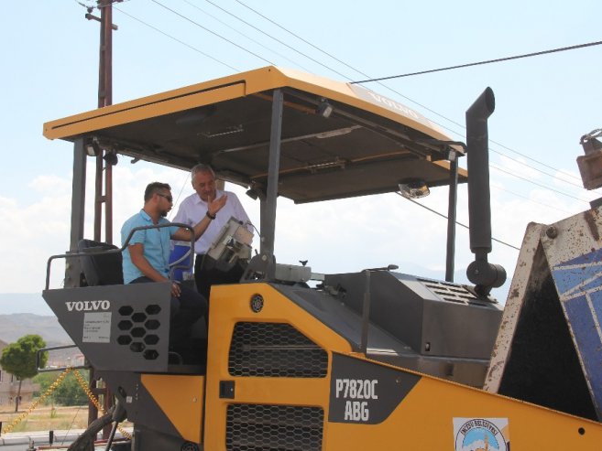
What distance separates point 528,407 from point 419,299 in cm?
106

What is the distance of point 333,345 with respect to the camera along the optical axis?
3869mm

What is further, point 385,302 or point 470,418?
point 385,302

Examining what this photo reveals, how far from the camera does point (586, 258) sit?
3.42m

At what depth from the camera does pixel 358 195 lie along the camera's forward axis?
22.5 feet

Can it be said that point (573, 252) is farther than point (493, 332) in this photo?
No

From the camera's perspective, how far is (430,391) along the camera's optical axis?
11.6 feet

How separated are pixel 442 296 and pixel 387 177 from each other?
2.08 m

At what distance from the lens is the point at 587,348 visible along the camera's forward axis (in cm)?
338

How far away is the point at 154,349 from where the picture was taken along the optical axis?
14.0ft

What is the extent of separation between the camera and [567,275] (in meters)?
3.47

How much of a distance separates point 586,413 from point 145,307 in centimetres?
236

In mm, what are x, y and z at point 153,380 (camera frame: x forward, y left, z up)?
(4645, 882, -925)

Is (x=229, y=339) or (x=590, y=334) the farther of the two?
(x=229, y=339)

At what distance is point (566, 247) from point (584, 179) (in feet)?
1.22

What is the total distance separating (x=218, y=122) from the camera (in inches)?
208

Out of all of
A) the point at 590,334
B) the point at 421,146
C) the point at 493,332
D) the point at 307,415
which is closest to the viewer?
the point at 590,334

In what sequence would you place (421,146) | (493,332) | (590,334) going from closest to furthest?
(590,334)
(493,332)
(421,146)

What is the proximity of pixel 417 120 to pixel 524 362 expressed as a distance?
2.06 meters

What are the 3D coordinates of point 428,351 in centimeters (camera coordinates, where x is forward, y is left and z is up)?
(424, -69, -69)

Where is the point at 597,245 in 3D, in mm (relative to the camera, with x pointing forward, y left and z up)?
(3383, -1285, -87)

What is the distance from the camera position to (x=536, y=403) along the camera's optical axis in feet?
12.3

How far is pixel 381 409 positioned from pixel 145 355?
1.41m
